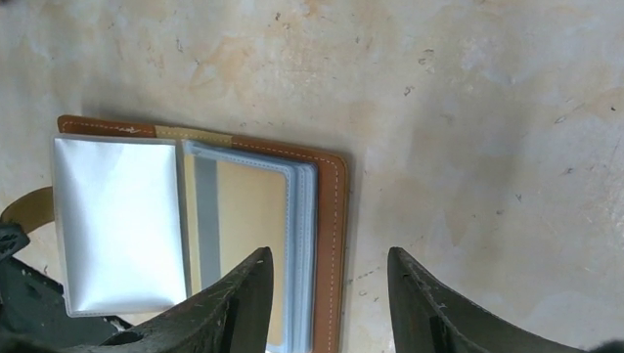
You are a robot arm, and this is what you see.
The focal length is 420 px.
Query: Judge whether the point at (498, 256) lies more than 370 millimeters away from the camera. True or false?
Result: false
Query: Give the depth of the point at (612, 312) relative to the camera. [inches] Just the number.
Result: 5.4
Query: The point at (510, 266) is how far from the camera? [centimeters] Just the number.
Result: 15.1
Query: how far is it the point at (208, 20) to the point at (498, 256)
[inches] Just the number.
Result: 6.0
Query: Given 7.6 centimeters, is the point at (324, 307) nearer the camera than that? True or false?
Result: false
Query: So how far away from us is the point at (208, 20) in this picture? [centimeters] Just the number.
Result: 18.8
